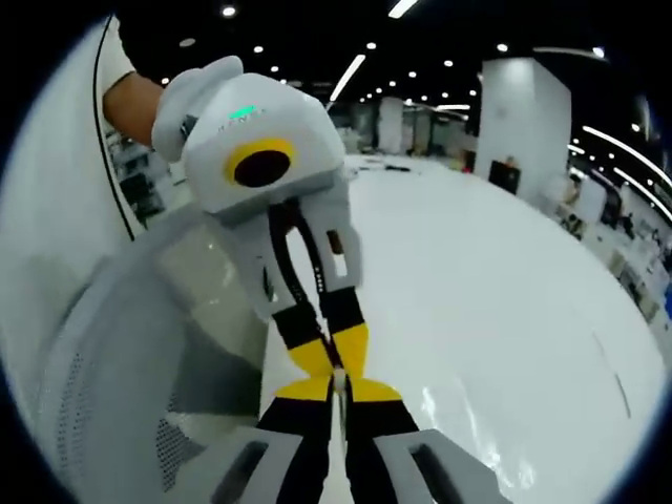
The distance separating the surface at x=475, y=337 and the surface at x=488, y=347 is roughly 0.023 m.
From the camera's viewpoint, the farther of the surface at x=323, y=353 and the surface at x=475, y=337 is the surface at x=475, y=337.
Between the surface at x=297, y=123 and the surface at x=466, y=380, the nearer to the camera turns out to be the surface at x=297, y=123.
The estimated depth of the surface at x=488, y=347 from the camera is 0.211 m.
